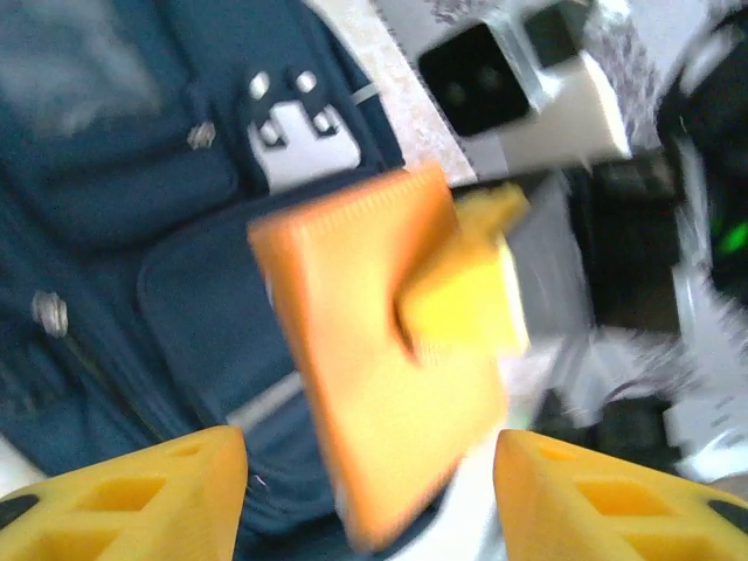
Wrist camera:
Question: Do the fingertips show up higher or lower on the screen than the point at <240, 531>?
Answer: higher

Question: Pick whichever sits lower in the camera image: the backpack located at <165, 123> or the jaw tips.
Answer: the jaw tips

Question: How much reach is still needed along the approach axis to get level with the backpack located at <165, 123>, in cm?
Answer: 22

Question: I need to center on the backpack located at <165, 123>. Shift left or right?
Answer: left

